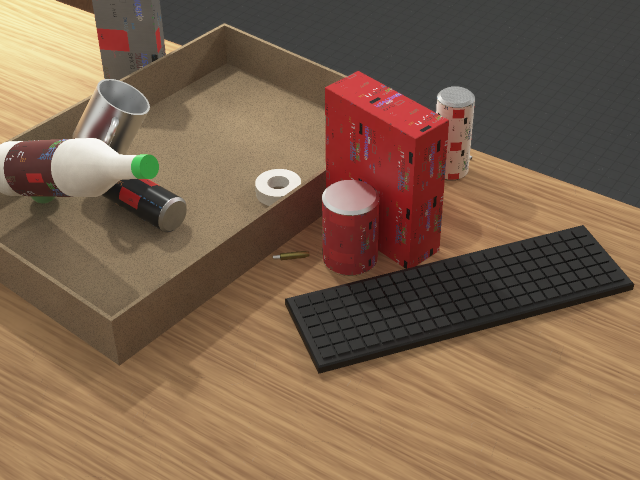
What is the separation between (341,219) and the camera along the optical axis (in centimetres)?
140.1

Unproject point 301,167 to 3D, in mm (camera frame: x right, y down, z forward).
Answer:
(-28, -108, 1650)

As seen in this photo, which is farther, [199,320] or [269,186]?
[269,186]

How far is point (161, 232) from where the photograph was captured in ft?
5.037

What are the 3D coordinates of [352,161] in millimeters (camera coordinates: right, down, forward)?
(43, -104, 1455)

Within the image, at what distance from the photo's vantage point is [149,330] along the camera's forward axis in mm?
1361

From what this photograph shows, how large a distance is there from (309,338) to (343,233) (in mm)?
149

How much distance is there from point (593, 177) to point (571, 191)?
161.5 centimetres

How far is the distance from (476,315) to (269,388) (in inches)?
10.91

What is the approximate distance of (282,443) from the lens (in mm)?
1247

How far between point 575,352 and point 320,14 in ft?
9.036

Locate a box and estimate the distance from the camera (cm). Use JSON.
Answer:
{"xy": [390, 161], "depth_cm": 139.3}

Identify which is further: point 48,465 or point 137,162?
point 137,162

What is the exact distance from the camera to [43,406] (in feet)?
4.246

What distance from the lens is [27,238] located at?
1529mm

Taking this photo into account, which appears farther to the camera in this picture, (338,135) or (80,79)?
(80,79)

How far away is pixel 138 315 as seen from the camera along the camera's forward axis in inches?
52.42

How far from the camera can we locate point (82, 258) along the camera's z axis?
1494 mm
